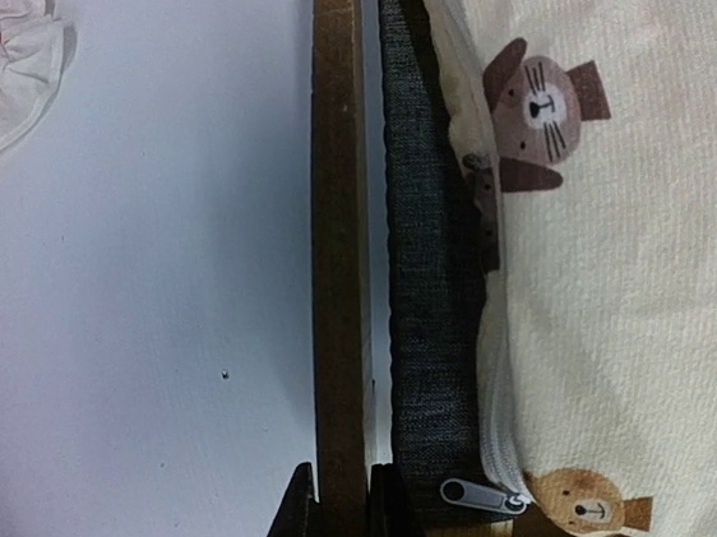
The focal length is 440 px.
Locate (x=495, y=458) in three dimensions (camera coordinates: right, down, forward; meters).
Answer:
(0.030, 0.041, 0.085)

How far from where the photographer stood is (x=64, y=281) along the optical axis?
201 millimetres

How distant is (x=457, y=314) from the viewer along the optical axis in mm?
110

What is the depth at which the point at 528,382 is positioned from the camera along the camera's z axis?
0.07 m

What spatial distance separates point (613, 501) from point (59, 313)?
0.25m

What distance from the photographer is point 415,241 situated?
0.371 ft

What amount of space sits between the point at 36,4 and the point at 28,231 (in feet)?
0.55

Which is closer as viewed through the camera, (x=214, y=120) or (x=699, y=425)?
(x=699, y=425)

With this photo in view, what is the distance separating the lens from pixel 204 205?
19.9cm

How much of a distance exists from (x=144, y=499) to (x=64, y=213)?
0.16 m

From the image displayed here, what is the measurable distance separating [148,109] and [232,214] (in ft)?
0.28

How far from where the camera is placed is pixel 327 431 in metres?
0.08

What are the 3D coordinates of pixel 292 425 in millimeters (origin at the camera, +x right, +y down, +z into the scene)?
(-29, 71, 185)

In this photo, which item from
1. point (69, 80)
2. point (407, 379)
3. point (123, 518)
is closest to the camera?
point (407, 379)

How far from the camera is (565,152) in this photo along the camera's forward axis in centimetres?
6.7

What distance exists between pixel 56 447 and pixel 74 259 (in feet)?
0.36

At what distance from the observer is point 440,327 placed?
0.361ft

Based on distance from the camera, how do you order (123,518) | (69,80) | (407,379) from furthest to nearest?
(69,80) → (123,518) → (407,379)

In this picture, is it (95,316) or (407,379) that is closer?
(407,379)

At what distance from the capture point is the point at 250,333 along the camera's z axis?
0.19 m

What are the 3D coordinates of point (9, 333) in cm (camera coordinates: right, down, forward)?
(-21.1, 4.0, 20.2)

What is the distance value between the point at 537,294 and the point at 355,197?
3.8 cm

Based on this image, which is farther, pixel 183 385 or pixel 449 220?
pixel 183 385
